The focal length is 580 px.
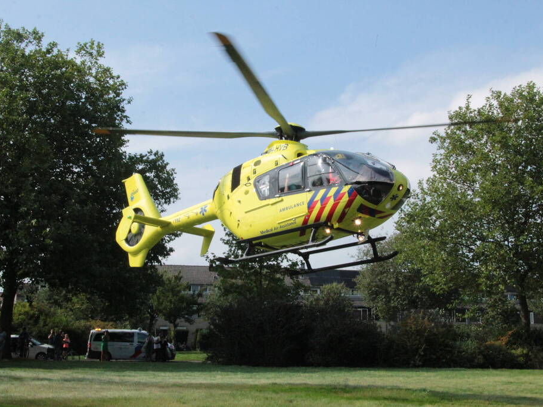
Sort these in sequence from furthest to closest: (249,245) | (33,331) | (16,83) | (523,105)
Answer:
(33,331), (523,105), (16,83), (249,245)

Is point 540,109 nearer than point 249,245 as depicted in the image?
No

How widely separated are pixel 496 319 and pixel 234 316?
130 ft

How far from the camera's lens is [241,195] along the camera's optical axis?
14.6m

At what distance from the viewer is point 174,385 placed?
57.1 ft

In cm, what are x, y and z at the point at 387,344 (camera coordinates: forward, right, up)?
(3073, 613, -749)

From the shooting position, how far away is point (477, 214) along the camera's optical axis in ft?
113

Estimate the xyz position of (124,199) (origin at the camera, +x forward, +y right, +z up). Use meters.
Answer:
(32.93, -8.26, 0.23)

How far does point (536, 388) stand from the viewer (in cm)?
1927

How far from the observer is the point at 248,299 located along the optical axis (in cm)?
3107

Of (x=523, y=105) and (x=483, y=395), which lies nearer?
(x=483, y=395)

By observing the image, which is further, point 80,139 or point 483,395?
point 80,139

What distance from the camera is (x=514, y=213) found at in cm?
3441

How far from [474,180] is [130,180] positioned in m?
23.5

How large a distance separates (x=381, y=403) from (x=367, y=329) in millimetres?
16942

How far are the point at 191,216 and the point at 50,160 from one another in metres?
16.0

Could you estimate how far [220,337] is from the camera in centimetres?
3126

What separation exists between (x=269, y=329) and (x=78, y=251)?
33.8 ft

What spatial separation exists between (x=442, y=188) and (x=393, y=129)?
2479 cm

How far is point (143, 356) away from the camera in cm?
3611

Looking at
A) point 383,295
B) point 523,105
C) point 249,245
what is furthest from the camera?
point 383,295

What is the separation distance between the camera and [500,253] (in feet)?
109

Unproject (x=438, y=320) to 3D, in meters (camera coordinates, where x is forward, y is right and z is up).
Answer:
(31.88, 9.19, -6.47)
